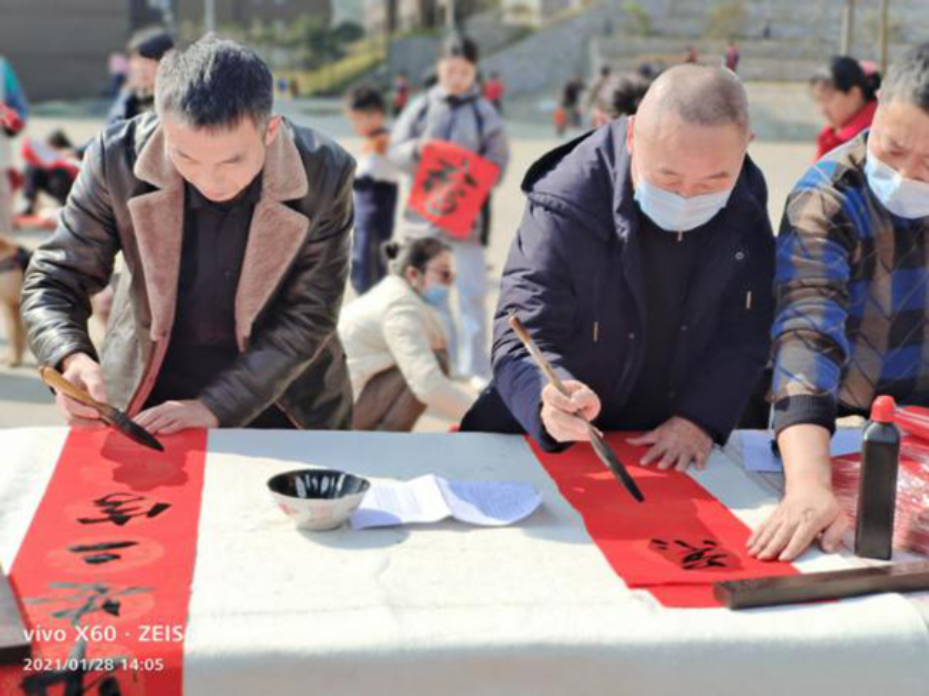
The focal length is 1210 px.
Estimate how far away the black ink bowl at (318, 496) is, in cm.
176.8
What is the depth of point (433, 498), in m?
1.867
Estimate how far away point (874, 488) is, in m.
1.728
